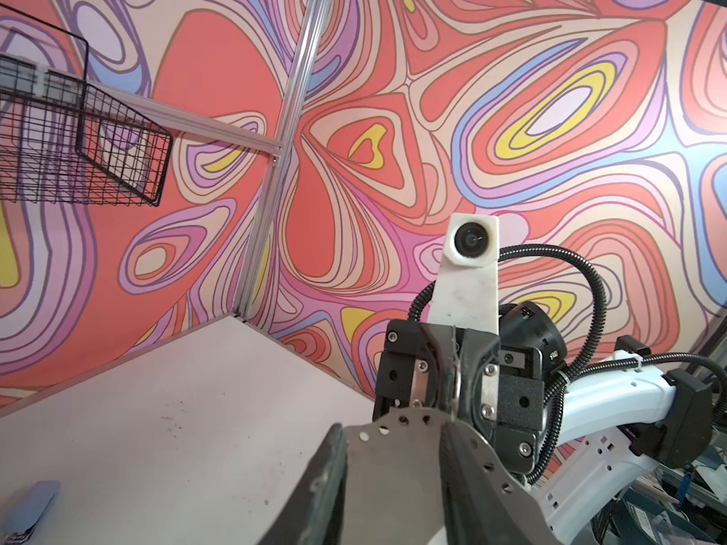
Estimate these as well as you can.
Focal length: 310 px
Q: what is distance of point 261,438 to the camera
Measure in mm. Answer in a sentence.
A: Looking through the camera, point 261,438 is about 592 mm away.
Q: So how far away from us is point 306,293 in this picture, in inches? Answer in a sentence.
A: Point 306,293 appears at a camera distance of 34.1 in.
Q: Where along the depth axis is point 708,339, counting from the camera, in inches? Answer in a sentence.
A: In this image, the depth of point 708,339 is roughly 20.8 in.
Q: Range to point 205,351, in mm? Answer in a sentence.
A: In this image, the depth of point 205,351 is roughly 742 mm.
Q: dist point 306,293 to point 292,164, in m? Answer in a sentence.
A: Going straight from point 306,293 to point 292,164 covers 0.321 m.
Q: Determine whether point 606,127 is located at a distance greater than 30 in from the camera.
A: No.
